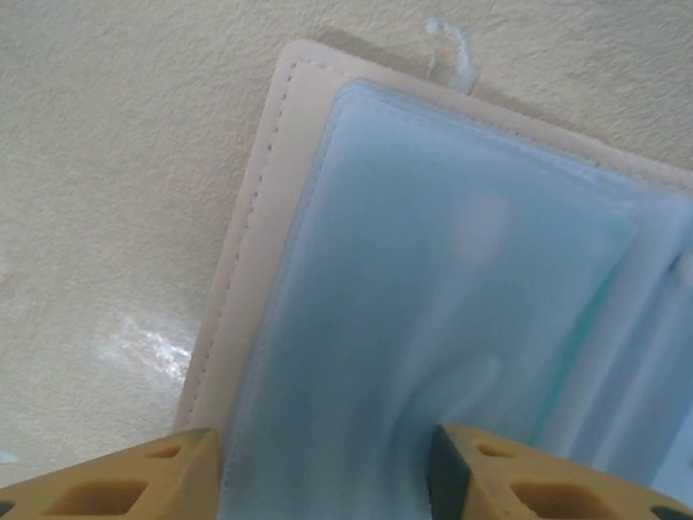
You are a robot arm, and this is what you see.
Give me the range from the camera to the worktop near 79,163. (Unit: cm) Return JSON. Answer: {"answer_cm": 10.0}
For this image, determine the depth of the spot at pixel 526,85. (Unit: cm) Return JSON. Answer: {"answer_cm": 9.0}
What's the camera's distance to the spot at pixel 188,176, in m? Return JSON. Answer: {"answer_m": 0.098}
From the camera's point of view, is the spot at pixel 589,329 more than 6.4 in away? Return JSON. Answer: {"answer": false}
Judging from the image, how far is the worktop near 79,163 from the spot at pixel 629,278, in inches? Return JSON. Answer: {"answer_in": 4.3}
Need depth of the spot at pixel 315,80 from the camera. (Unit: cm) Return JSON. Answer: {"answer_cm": 9.2}
